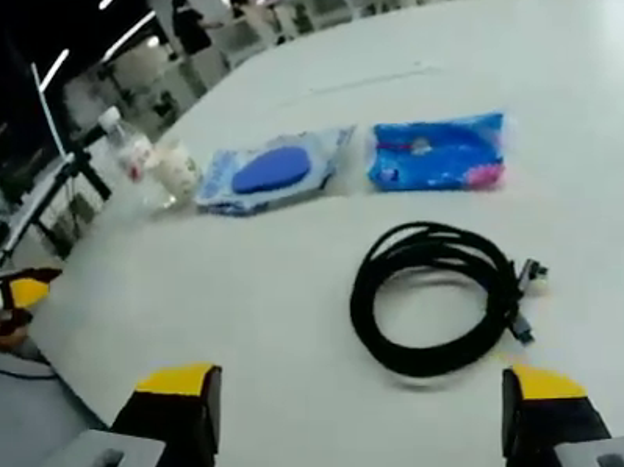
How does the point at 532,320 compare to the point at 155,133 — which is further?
the point at 155,133

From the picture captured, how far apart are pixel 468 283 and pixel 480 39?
0.507 m

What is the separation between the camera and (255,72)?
0.897 meters

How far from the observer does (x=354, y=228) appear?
0.283 metres

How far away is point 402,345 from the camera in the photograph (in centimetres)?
19.4

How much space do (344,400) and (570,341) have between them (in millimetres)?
141

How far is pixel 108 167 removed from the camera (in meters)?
1.703

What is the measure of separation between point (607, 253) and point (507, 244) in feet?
0.253

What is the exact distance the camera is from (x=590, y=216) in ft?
0.593

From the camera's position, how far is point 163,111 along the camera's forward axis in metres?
3.956

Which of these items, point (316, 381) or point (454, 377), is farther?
point (316, 381)

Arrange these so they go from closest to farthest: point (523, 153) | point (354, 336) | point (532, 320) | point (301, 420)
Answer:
1. point (532, 320)
2. point (301, 420)
3. point (354, 336)
4. point (523, 153)

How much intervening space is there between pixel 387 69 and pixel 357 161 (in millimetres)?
269

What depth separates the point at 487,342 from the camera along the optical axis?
0.522ft

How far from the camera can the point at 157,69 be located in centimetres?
391.0

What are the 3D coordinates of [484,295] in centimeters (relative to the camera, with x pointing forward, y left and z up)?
(18.9, -10.9, -4.2)

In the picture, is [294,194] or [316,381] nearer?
[316,381]

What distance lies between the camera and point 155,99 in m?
3.848

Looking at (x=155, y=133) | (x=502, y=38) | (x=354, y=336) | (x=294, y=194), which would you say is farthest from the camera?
(x=155, y=133)

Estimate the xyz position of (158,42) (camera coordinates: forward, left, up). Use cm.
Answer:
(373.1, 225.3, 259.7)

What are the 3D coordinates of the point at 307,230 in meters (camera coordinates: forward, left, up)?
(0.309, 0.004, 0.003)

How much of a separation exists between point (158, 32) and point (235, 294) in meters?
4.950

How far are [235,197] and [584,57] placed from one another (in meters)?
0.540
